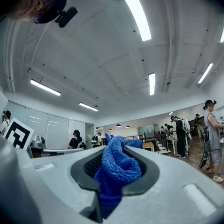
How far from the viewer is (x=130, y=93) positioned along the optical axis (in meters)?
3.748

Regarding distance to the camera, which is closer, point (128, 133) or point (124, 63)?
point (124, 63)

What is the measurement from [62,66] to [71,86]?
1.057 metres

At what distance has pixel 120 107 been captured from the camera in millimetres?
4464

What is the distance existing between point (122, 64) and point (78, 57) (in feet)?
5.165

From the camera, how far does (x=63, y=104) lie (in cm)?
330.5

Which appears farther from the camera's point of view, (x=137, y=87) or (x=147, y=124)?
(x=147, y=124)

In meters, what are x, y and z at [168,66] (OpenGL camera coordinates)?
(2.154, 1.815, -1.766)

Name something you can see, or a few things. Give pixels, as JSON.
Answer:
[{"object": "cloth", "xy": [118, 168]}]

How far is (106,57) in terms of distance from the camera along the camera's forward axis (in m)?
1.861

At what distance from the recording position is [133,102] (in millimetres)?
4110

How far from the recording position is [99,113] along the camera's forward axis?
531.4 cm

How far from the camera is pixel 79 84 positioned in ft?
9.723

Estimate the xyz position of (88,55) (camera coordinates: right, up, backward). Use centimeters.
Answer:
(-79.6, 185.7, -174.9)

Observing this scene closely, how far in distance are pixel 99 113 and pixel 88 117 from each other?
975 mm

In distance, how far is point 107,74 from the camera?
2578mm

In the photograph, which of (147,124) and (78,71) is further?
(147,124)

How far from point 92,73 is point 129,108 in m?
2.926
